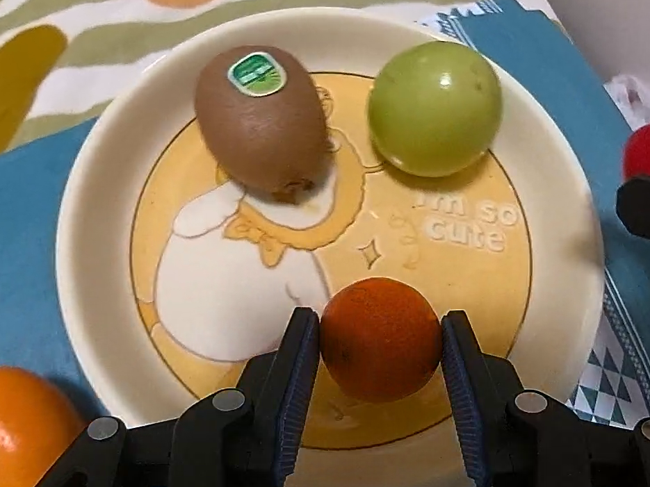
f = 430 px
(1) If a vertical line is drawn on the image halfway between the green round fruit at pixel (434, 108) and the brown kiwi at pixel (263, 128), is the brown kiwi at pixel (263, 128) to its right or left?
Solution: left
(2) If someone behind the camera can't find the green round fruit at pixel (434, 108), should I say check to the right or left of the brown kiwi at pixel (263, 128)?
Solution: right
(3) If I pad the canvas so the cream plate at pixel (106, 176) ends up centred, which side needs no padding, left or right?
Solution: right
